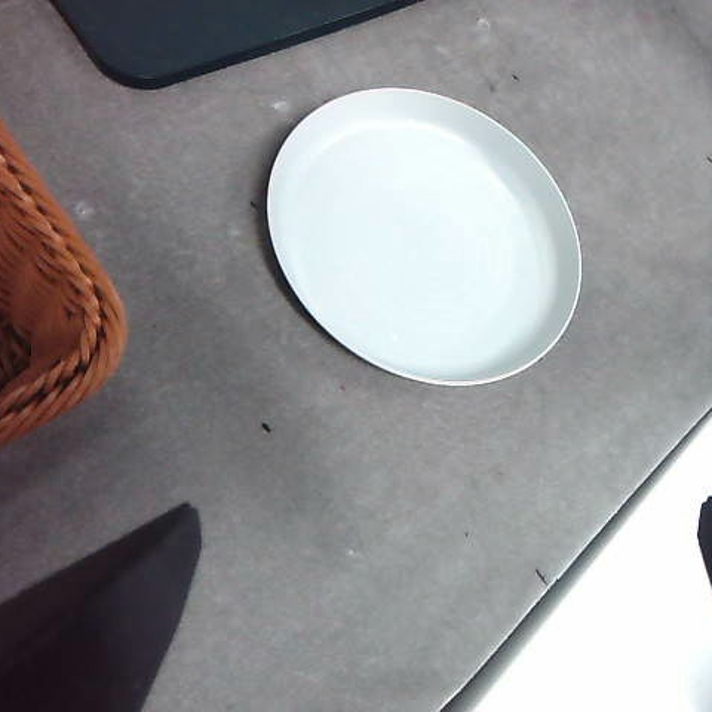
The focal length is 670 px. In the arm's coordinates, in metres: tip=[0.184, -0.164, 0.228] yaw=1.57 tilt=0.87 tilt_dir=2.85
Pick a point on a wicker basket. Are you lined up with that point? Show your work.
Wicker basket: at (46, 330)
Going straight down, the gripper lands at: (304, 623)
Offset right in the picture ≈ -0.119 m
Offset up in the picture ≈ 0.104 m
Picture right, in the arm's axes = (cos(yaw), sin(yaw)) = (cos(1.57), sin(1.57)) = (0.001, 1.000)
Picture up, in the arm's axes = (-sin(yaw), cos(yaw)) = (-1.000, 0.001)
Move = offset right × picture right + offset up × picture up = -0.119 × (0.001, 1.000) + 0.104 × (-1.000, 0.001) = (-0.104, -0.119) m
Goal = tip + move = (0.184, -0.164) + (-0.104, -0.119) = (0.080, -0.283) m
Distance to move = √((-0.104)² + (-0.119)²) = 0.158 m
Lined up (within 0.02 m)? 0.158 ≥ 0.02, so no
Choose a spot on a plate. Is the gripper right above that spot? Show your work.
Plate: at (426, 241)
Going straight down, the gripper lands at: (304, 623)
Offset right in the picture ≈ 0.048 m
Offset up in the picture ≈ 0.209 m
Picture right, in the arm's axes = (cos(yaw), sin(yaw)) = (cos(1.57), sin(1.57)) = (0.001, 1.000)
Picture up, in the arm's axes = (-sin(yaw), cos(yaw)) = (-1.000, 0.001)
Move = offset right × picture right + offset up × picture up = 0.048 × (0.001, 1.000) + 0.209 × (-1.000, 0.001) = (-0.209, 0.048) m
Goal = tip + move = (0.184, -0.164) + (-0.209, 0.048) = (-0.025, -0.116) m
Distance to move = √((-0.209)² + 0.048²) = 0.214 m
Lined up (within 0.02 m)? 0.214 ≥ 0.02, so no
